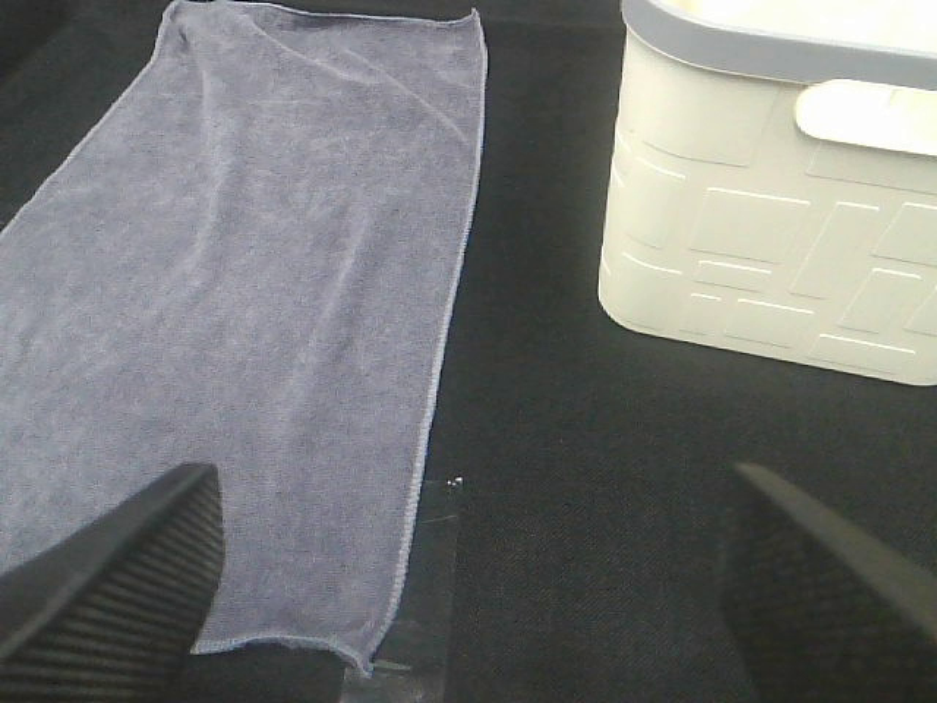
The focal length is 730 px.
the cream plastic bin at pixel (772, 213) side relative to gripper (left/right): Right
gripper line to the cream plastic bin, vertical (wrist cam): Up: 0.6 centimeters
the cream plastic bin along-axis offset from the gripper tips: 20.2 centimeters
